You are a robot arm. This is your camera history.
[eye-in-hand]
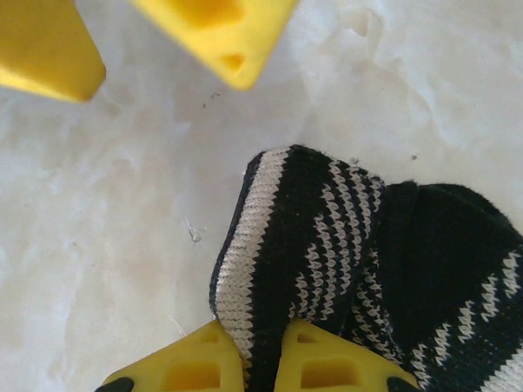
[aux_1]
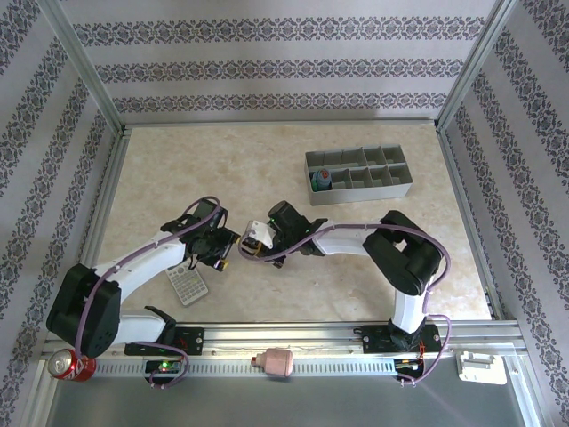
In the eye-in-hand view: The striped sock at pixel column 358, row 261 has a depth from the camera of 9 centimeters.
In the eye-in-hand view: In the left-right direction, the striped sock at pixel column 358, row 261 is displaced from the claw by 3 centimeters to the right.
